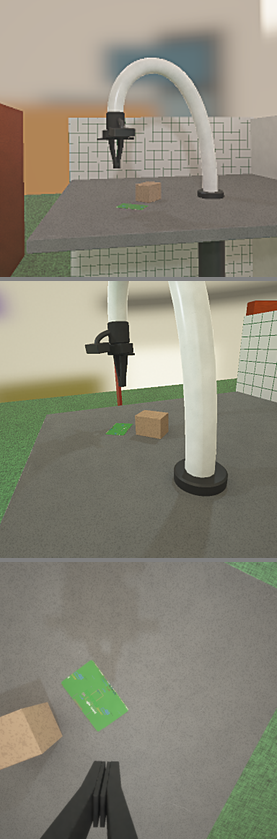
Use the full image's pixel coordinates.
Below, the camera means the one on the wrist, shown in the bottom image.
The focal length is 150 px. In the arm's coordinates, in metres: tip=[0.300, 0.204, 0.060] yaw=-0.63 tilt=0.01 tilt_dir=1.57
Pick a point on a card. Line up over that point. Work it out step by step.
Card: at (94, 695)
Where the gripper would land: (116, 724)
Gap right in the picture ≈ -0.030 m
Gap up in the picture ≈ 0.040 m
Picture right, in the arm's axes = (cos(yaw), sin(yaw)) = (cos(-0.63), sin(-0.63)) = (0.808, -0.589)
Picture up, in the arm's axes = (-sin(yaw), cos(yaw)) = (0.589, 0.808)
Move = gap right × picture right + gap up × picture up = -0.030 × (0.808, -0.589) + 0.040 × (0.589, 0.808) = (-0.001, 0.050) m
Target = tip + move = (0.300, 0.204) + (-0.001, 0.050) = (0.299, 0.254) m
Distance to move = √((-0.001)² + 0.050²) = 0.050 m
Already lined up (within 0.02 m)? 0.050 ≥ 0.02, so no
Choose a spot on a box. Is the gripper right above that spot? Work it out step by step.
Box: at (11, 738)
Where the gripper would land: (116, 724)
Gap right in the picture ≈ -0.106 m
Gap up in the picture ≈ -0.002 m
Picture right, in the arm's axes = (cos(yaw), sin(yaw)) = (cos(-0.63), sin(-0.63)) = (0.808, -0.589)
Picture up, in the arm's axes = (-sin(yaw), cos(yaw)) = (0.589, 0.808)
Move = gap right × picture right + gap up × picture up = -0.106 × (0.808, -0.589) + (-0.002) × (0.589, 0.808) = (-0.087, 0.061) m
Target = tip + move = (0.300, 0.204) + (-0.087, 0.061) = (0.213, 0.265) m
Distance to move = √((-0.087)² + 0.061²) = 0.106 m
Lined up (within 0.02 m)? 0.106 ≥ 0.02, so no
